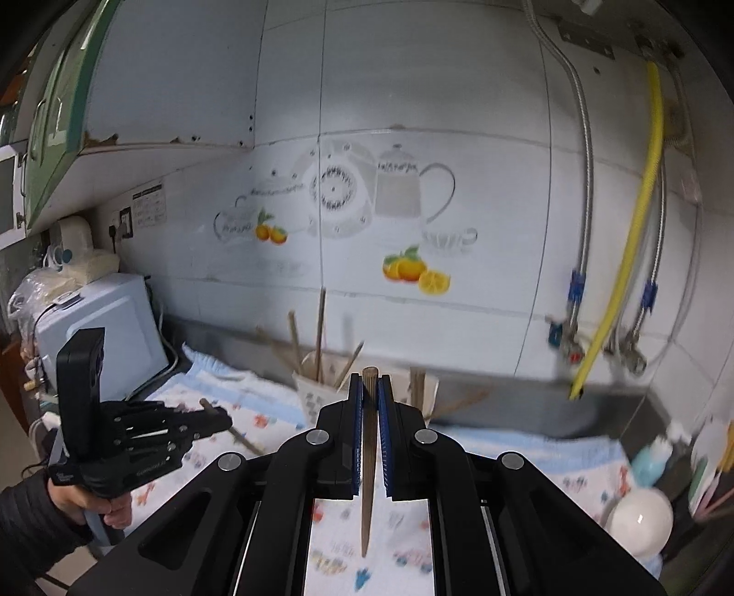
What's the distance from my viewpoint to the spot at pixel (242,412)? Tell me briefly.
=> Depth: 48.4 centimetres.
Length of the straight line joining the spot at pixel (242,412) and the spot at pixel (444,142)? Tell me briefly.
=> 56.6 centimetres
Range to the spot at pixel (267,250)? Tell me briefly.
=> Roughly 45.9 centimetres.
Give the depth of the spot at pixel (308,453) relative to the camera. Tell me briefly.
=> I'd say 7.1 centimetres.
What's the camera's distance to the spot at pixel (444,142)? Tell me briefly.
=> About 31.7 centimetres.
Depth of the spot at pixel (234,105) from the viewer? Tell me briefly.
=> The spot at pixel (234,105) sits about 31.7 centimetres away.
